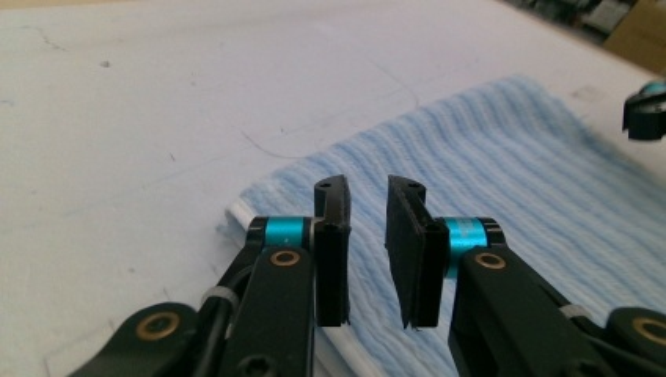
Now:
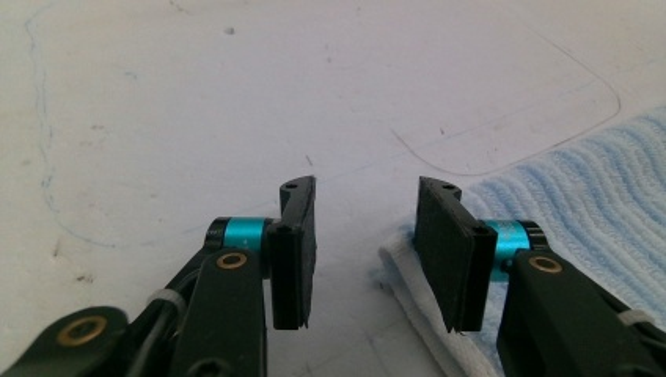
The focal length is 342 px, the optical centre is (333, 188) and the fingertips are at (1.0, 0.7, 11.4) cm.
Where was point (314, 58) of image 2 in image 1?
[181, 83]
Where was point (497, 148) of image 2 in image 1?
[322, 138]
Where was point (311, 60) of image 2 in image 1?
[178, 84]
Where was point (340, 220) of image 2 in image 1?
[196, 196]
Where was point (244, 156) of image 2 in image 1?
[117, 158]
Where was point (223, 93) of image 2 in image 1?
[98, 113]
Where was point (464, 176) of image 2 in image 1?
[294, 159]
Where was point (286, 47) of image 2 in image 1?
[157, 76]
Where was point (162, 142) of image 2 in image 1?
[41, 152]
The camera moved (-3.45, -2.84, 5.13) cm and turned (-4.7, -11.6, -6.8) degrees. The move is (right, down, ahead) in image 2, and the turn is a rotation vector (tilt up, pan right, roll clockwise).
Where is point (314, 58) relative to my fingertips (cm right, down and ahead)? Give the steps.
Same point in image 1: (181, 83)
Lens distortion: small
Corrected for the turn = (181, 83) rotated by (4.7, 11.6, 6.8) degrees = (269, 46)
Parallax in x = 269 - 314 = -45 px
Pixels from centre = 269 - 333 = -64 px
Depth = (focal length * move right - pixels from centre * move ahead) / parallax = (342 * (-3.45) - (-64) * 5.13) / (-45) = (-1179.9 - (-328.32)) / (-45) = -851.58 / (-45) = 18.9 cm
Right of the camera = (x - centre x) * depth / focal length = (314 - 333) * 18.9 / 342 = -1.0 cm
Down from the camera = (y - centre y) * depth / focal length = (58 - 188) * 18.9 / 342 = -7.2 cm
From the fingertips = (right, down, depth) - fingertips = (-1.0, -7.2, 18.9) - (1.0, 0.7, 11.4) = (-2.0, -7.9, 7.5) cm
Between the fingers? no
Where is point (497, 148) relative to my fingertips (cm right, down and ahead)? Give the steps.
Same point in image 1: (322, 138)
Lens distortion: small
Corrected for the turn = (322, 138) rotated by (4.7, 11.6, 6.8) degrees = (400, 111)
Parallax in x = 400 - 497 = -97 px
Pixels from centre = 400 - 333 = 67 px
Depth = (focal length * move right - pixels from centre * move ahead) / parallax = (342 * (-3.45) - 67 * 5.13) / (-97) = (-1179.9 - 343.71) / (-97) = -1523.61 / (-97) = 15.7 cm
Right of the camera = (x - centre x) * depth / focal length = (497 - 333) * 15.7 / 342 = 7.5 cm
Down from the camera = (y - centre y) * depth / focal length = (148 - 188) * 15.7 / 342 = -1.8 cm
From the fingertips = (right, down, depth) - fingertips = (7.5, -1.8, 15.7) - (1.0, 0.7, 11.4) = (6.5, -2.5, 4.3) cm
Between the fingers? no
